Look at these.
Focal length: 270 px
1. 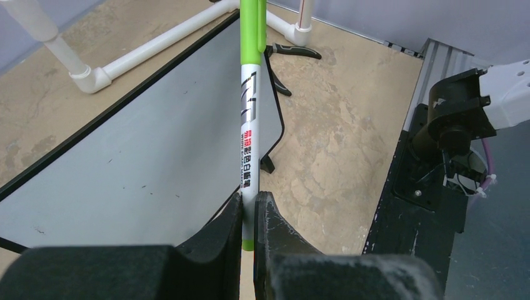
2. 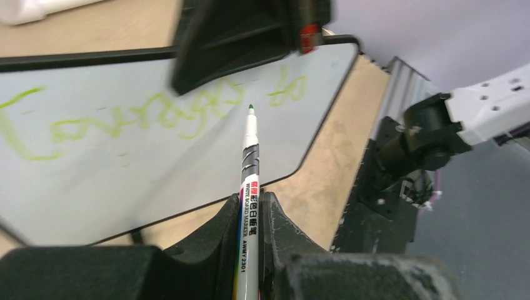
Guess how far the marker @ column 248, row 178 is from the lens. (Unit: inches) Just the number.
6
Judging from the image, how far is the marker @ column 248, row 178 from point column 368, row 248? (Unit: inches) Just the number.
13
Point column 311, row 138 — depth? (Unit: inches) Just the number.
13
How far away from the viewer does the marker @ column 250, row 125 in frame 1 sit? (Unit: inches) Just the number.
5
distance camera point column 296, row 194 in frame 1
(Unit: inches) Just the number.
16
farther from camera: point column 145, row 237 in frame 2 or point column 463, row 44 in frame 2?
point column 463, row 44 in frame 2
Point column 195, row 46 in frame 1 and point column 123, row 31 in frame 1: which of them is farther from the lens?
point column 123, row 31 in frame 1
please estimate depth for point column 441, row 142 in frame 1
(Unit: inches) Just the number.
14
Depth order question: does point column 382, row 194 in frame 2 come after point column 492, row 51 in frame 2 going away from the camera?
nope
